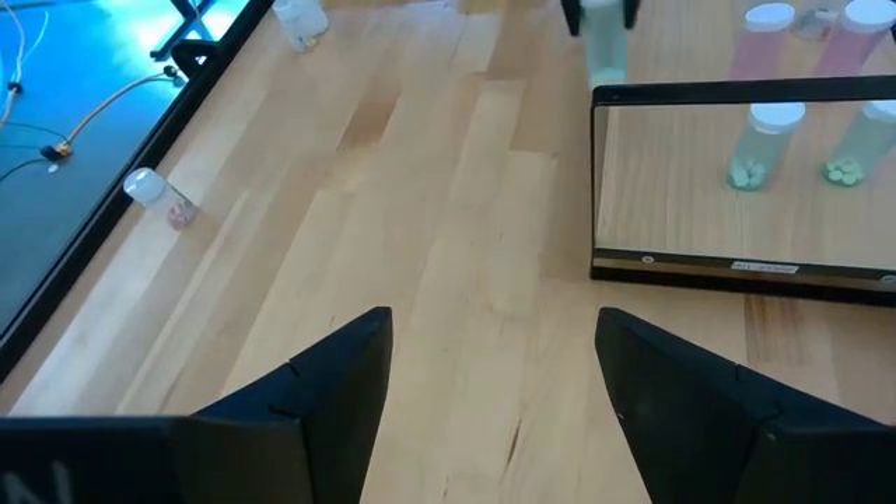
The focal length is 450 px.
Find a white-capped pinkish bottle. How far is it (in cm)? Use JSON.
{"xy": [758, 69], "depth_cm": 31.9}
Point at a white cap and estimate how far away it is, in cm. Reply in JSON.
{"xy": [776, 118], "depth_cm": 25.3}
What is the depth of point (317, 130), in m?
0.52
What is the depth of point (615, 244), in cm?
30.5
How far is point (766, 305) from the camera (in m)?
0.30
